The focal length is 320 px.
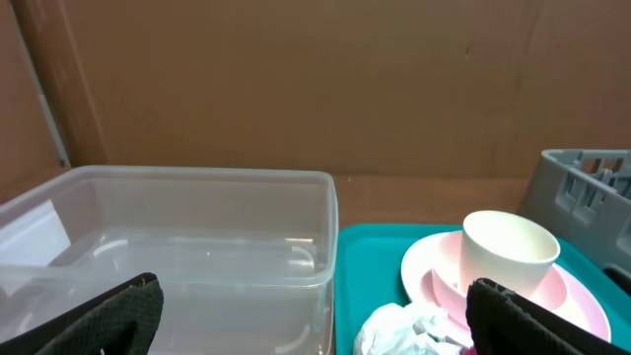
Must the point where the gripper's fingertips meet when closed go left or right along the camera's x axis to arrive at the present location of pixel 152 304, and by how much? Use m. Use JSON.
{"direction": "left", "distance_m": 0.046}

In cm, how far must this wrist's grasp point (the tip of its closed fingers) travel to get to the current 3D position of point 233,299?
15.9

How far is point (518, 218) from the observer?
0.307 metres

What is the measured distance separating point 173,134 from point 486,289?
0.626 metres

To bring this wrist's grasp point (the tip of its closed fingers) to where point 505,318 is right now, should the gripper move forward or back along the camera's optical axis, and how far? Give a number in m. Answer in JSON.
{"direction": "back", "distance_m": 0.017}

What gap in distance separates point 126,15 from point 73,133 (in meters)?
0.268

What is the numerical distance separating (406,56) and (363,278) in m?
0.373

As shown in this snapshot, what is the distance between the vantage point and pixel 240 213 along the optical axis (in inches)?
16.03

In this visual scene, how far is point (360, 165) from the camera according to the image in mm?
620

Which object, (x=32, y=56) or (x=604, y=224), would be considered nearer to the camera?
(x=604, y=224)

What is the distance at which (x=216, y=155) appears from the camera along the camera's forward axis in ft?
2.052

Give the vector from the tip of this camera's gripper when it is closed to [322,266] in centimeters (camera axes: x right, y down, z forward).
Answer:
(0.8, 6.9, 27.7)

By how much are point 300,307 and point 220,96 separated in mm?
446

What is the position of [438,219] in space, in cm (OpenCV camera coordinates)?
(18.5, 6.2, 48.5)

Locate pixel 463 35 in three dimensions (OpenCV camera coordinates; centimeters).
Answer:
(23.9, -23.3, 51.6)

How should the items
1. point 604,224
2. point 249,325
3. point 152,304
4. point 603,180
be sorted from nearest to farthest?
1. point 152,304
2. point 249,325
3. point 604,224
4. point 603,180

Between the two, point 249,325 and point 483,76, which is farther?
point 483,76

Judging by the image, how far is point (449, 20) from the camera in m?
0.507

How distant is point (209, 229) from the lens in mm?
424

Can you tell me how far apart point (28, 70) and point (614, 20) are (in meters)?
1.015

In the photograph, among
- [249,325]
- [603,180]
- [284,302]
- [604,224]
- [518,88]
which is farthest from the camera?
[518,88]

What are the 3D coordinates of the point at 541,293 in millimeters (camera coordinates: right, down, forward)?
(210, 107, 296)

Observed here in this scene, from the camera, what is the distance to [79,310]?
0.069m

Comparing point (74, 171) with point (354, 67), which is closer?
point (74, 171)

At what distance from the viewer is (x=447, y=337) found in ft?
0.866

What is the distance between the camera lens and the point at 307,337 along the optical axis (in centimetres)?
28.3
